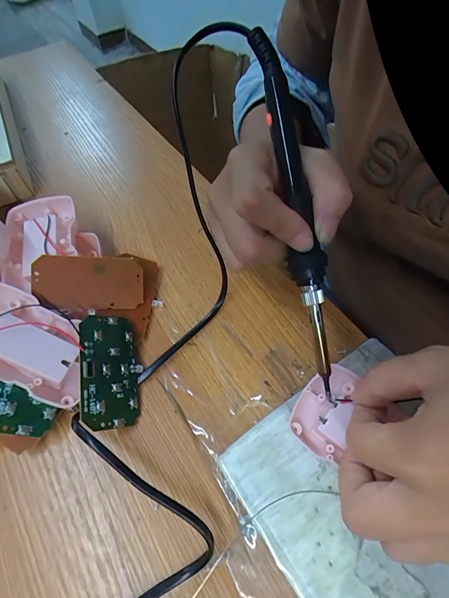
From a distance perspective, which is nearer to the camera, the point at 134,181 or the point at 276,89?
the point at 276,89

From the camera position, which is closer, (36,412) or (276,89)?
(276,89)

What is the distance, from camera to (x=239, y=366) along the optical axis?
9.44 inches

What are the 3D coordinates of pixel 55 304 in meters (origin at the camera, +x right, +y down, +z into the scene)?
(-0.119, 0.004, 0.234)

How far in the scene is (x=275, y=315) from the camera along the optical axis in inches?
10.28

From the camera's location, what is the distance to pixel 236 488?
195 millimetres

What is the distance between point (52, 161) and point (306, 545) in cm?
41.3

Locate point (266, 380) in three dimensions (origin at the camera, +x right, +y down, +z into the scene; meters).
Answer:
(0.029, 0.057, 0.234)

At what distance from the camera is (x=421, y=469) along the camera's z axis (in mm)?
124

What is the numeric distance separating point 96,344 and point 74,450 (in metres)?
0.068

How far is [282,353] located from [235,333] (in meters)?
0.038

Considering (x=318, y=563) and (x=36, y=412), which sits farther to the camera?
(x=36, y=412)

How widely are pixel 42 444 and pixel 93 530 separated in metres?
0.062

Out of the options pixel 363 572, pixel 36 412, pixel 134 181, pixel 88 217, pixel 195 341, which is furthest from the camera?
pixel 134 181

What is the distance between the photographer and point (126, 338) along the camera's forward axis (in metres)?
0.238

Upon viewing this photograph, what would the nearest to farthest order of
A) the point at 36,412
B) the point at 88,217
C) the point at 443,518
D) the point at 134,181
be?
the point at 443,518 → the point at 36,412 → the point at 88,217 → the point at 134,181

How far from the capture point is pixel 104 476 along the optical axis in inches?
8.13

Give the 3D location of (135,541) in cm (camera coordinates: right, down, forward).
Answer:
(-5.0, 13.7, 18.8)

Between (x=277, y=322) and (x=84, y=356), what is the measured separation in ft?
0.457

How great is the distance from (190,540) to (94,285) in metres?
0.175

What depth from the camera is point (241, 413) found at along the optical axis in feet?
0.728

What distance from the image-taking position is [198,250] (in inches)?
11.73

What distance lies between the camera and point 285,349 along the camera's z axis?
0.245 metres
